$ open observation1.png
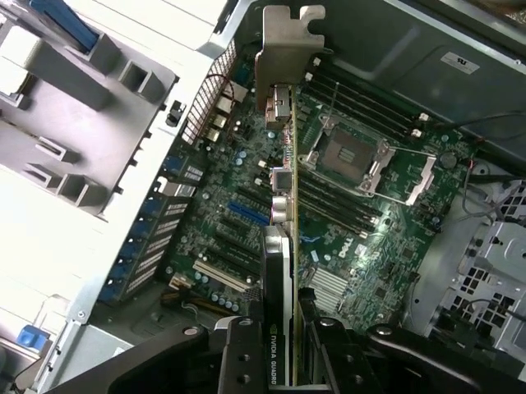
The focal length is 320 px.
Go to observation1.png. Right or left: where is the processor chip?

right

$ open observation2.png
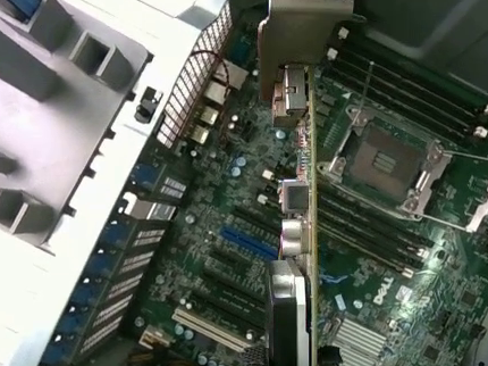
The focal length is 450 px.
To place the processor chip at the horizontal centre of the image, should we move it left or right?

left

